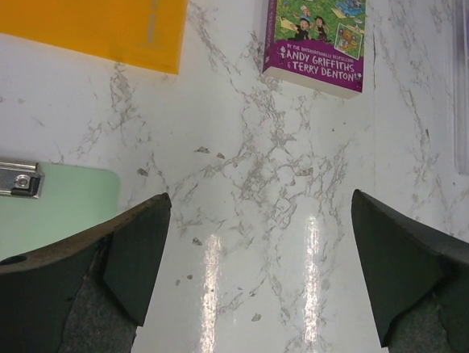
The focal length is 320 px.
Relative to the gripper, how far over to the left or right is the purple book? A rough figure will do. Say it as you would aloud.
right: seven centimetres
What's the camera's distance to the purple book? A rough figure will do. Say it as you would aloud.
thirty-eight centimetres
